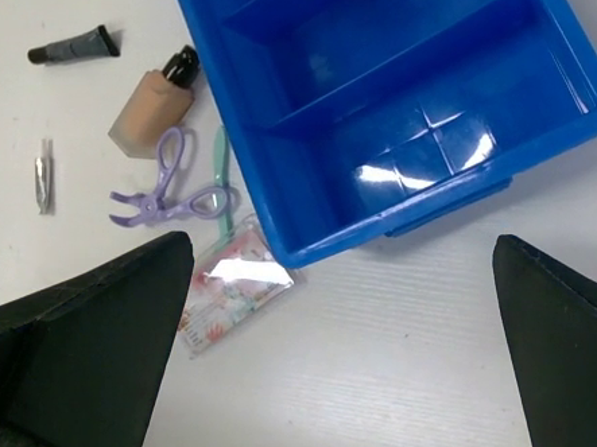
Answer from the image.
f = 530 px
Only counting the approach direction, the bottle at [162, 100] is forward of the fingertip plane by 22.8 cm.
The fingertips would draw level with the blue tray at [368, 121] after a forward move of 18.8 cm.
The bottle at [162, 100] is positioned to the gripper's left.
